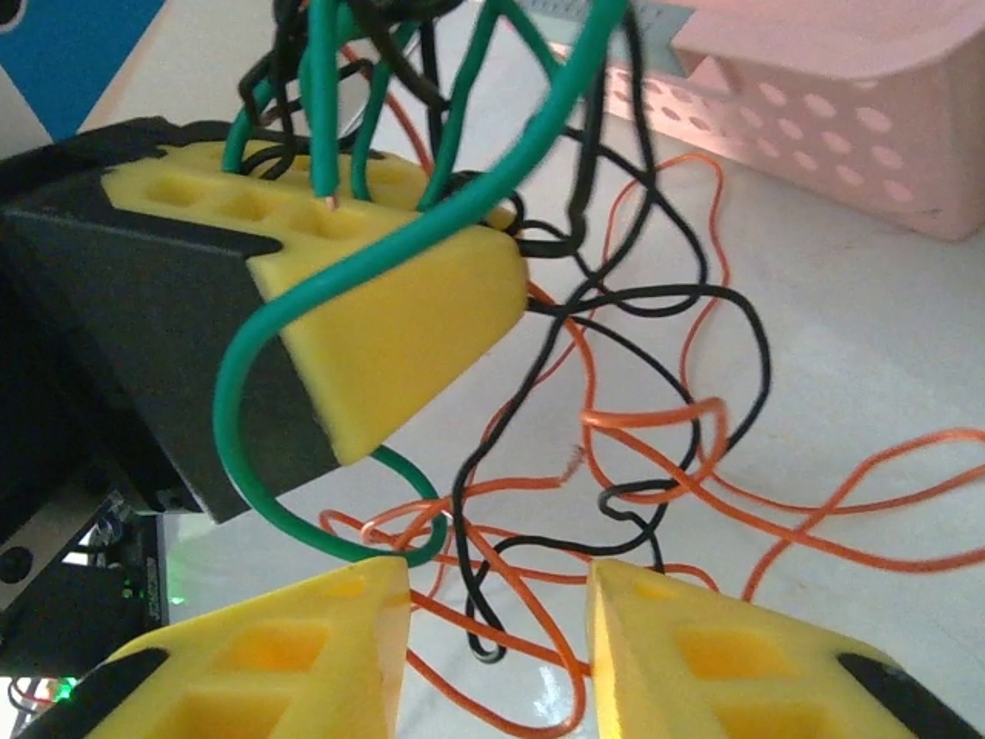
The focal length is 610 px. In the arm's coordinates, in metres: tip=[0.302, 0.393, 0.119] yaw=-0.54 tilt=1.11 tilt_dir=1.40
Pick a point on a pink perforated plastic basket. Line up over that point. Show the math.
Pink perforated plastic basket: at (850, 99)
Where the gripper would land: (718, 643)
Error right in the image ≈ 0.071 m
Error up in the image ≈ 0.103 m
Image right, in the arm's axes = (cos(yaw), sin(yaw)) = (cos(-0.54), sin(-0.54)) = (0.858, -0.514)
Image up, in the arm's axes = (-sin(yaw), cos(yaw)) = (0.514, 0.858)
Move = error right × image right + error up × image up = 0.071 × (0.858, -0.514) + 0.103 × (0.514, 0.858) = (0.114, 0.052) m
New position = tip + move = (0.302, 0.393) + (0.114, 0.052) = (0.416, 0.445) m
Length of the move = √(0.114² + 0.052²) = 0.125 m
Lined up already (within 0.02 m)? 0.125 ≥ 0.02, so no
